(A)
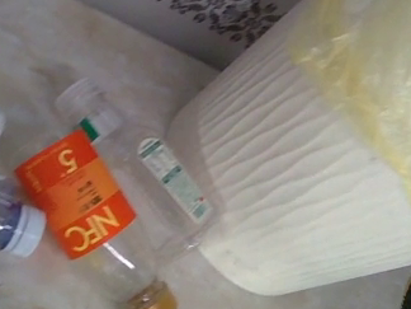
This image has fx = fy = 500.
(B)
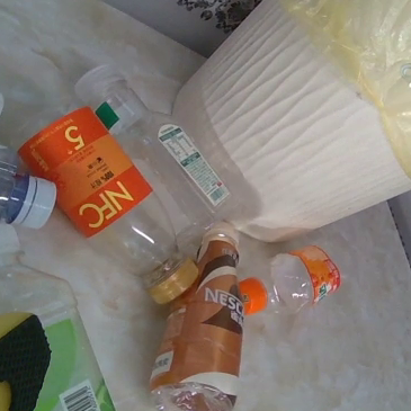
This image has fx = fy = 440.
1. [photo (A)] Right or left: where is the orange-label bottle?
Left.
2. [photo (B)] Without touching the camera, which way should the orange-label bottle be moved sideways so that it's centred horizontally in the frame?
Right.
